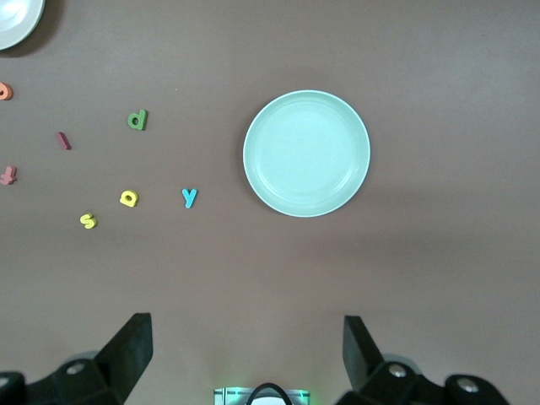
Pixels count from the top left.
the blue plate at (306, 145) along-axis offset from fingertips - 38 centimeters.
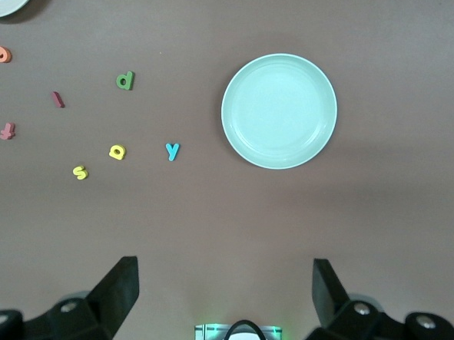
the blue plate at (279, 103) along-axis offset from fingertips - 38 centimeters.
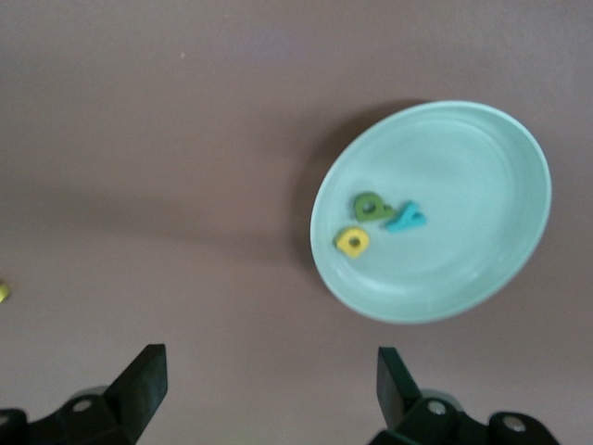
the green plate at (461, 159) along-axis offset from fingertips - 14 centimeters.
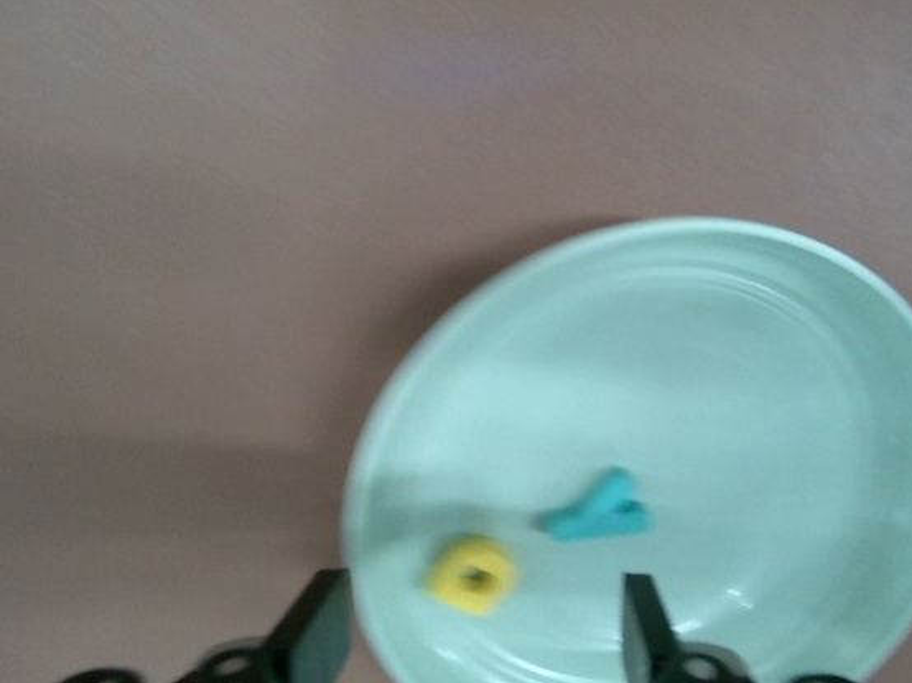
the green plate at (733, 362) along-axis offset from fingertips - 5 centimeters.
